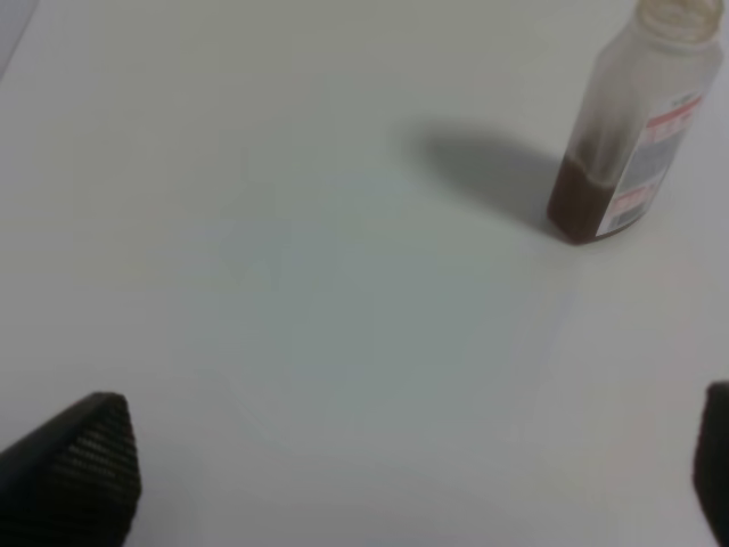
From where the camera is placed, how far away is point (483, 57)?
536 mm

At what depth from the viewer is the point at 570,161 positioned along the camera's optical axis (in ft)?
1.27

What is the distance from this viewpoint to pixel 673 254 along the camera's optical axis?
412 mm

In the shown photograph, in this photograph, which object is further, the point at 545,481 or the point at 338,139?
the point at 338,139

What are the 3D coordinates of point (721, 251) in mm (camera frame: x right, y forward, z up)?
(212, 414, 11)

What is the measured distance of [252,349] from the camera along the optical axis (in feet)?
1.20

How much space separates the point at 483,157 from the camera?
0.46 meters

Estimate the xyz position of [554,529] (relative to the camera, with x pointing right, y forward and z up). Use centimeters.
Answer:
(8.4, 30.8, -11.4)

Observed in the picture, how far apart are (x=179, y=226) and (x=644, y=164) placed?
0.872 ft

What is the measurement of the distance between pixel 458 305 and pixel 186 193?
186 millimetres

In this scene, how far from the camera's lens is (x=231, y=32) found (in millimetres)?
552

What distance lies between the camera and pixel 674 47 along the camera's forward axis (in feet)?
1.03

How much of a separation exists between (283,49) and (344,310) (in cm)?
25.3

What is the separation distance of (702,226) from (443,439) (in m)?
0.22

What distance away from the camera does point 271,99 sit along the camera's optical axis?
1.638ft

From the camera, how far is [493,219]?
1.402ft

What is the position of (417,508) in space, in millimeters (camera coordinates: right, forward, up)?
(24, 313, -107)

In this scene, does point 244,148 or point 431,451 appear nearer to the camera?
point 431,451

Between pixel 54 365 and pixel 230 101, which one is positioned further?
pixel 230 101

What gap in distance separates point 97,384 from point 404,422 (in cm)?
15.5

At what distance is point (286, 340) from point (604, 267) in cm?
18.8
